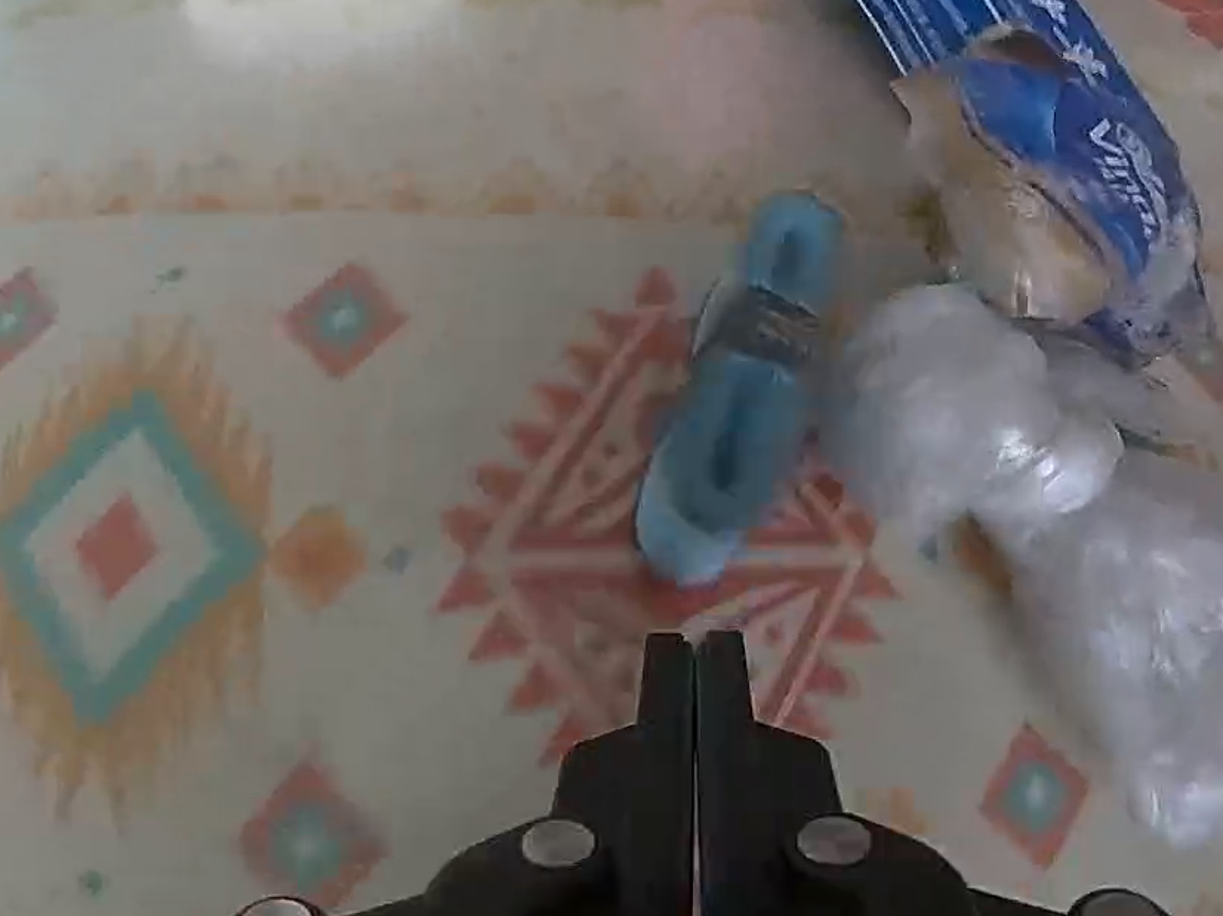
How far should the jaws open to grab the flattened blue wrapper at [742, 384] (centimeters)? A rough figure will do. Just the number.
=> 2
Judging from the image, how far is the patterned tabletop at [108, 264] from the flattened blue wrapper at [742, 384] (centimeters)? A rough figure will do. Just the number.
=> 12
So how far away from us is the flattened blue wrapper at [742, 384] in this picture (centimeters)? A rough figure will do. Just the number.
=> 13
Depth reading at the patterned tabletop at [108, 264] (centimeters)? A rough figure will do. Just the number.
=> 15
